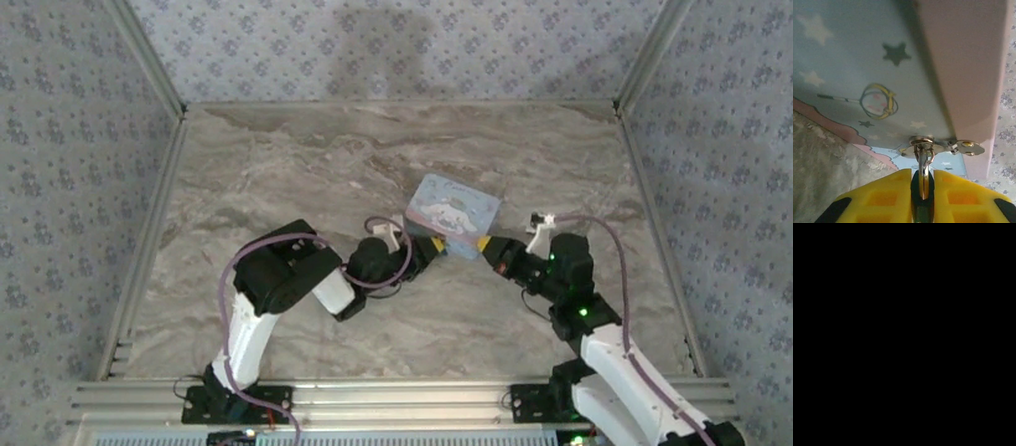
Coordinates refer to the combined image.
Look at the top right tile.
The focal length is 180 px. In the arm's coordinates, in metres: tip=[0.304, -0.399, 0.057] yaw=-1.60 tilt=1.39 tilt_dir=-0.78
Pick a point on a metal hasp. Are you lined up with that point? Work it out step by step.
Metal hasp: at (922, 149)
Where the gripper would land if lowered vertically: (854, 179)
Error right in the image ≈ -0.014 m (as if seen from straight overhead; perspective puts the point's pixel right of the landing spot)
Error up in the image ≈ 0.014 m
Image right, in the arm's axes = (cos(yaw), sin(yaw)) = (cos(-1.60), sin(-1.60)) = (-0.029, -1.000)
Image up, in the arm's axes = (-sin(yaw), cos(yaw)) = (1.000, -0.029)
Move = error right * image right + error up * image up = -0.014 * (-0.029, -1.000) + 0.014 * (1.000, -0.029) = (0.014, 0.014) m
New position = tip + move = (0.304, -0.399) + (0.014, 0.014) = (0.318, -0.385) m
Length of the move = sqrt(0.014^2 + 0.014^2) = 0.01980 m
Lined up (within 0.02 m)? 0.01980 < 0.02, so yes
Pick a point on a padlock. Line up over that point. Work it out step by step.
Padlock: at (922, 188)
Where the gripper would land if lowered vertically: (854, 179)
Error right in the image ≈ -0.016 m (as if seen from straight overhead; perspective puts the point's pixel right of the landing spot)
Error up in the image ≈ -0.002 m
Image right, in the arm's axes = (cos(yaw), sin(yaw)) = (cos(-1.60), sin(-1.60)) = (-0.029, -1.000)
Image up, in the arm's axes = (-sin(yaw), cos(yaw)) = (1.000, -0.029)
Move = error right * image right + error up * image up = -0.016 * (-0.029, -1.000) + (-0.002) * (1.000, -0.029) = (-0.002, 0.016) m
New position = tip + move = (0.304, -0.399) + (-0.002, 0.016) = (0.302, -0.383) m
Length of the move = sqrt((-0.002)^2 + 0.016^2) = 0.016 m
Lined up already (within 0.02 m)? 0.016 < 0.02, so yes
